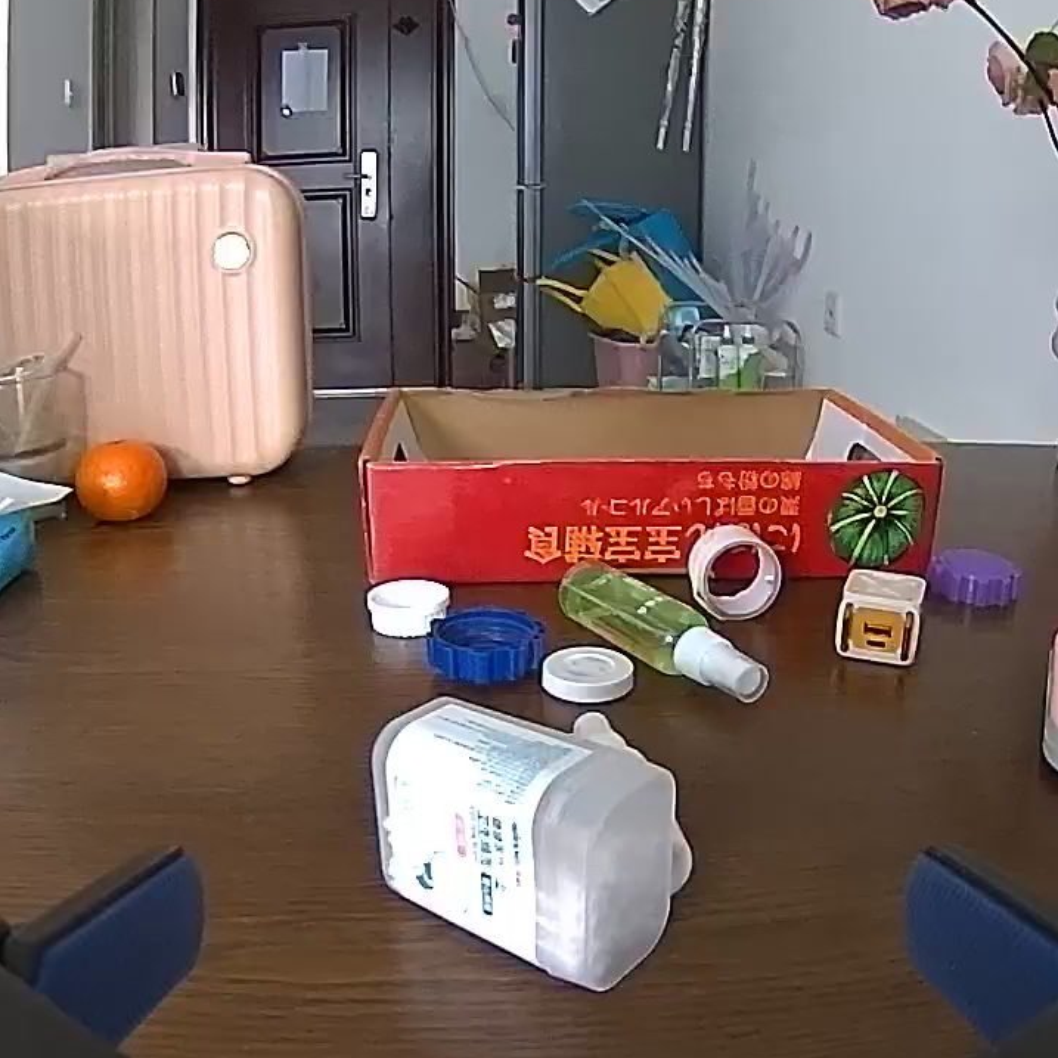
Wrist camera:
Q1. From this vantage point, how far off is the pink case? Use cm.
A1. 72.8

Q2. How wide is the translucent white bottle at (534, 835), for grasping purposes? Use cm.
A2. 9.1

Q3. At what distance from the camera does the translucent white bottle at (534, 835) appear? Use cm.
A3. 28.8

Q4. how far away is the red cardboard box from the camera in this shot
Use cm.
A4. 58.9

